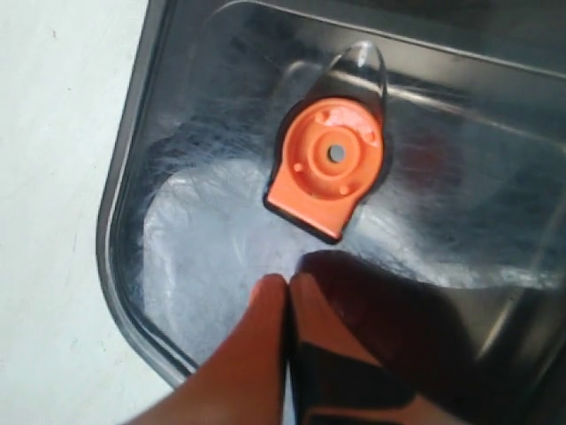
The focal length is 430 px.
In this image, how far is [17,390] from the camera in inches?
10.72

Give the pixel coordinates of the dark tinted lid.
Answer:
(221, 230)

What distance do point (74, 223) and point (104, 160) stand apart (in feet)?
0.136

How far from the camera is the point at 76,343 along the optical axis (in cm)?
24.0

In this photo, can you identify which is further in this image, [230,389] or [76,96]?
[76,96]

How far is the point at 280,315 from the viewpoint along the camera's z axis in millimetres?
93

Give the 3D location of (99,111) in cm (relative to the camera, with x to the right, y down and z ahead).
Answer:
(-8.8, -3.9, 21.2)

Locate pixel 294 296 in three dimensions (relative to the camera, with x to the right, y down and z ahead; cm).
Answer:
(0.3, 2.4, 10.1)

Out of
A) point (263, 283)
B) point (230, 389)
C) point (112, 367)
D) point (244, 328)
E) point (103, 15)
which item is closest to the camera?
point (230, 389)

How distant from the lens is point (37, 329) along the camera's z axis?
0.837 feet

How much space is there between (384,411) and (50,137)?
0.740ft

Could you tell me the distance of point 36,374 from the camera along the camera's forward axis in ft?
0.855

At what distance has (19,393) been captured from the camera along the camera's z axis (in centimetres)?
27.2

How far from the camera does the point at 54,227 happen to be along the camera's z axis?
238mm

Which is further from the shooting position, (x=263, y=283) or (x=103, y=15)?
(x=103, y=15)

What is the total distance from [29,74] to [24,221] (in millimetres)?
82

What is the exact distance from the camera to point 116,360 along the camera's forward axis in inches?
8.91

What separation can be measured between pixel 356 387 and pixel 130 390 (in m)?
0.193
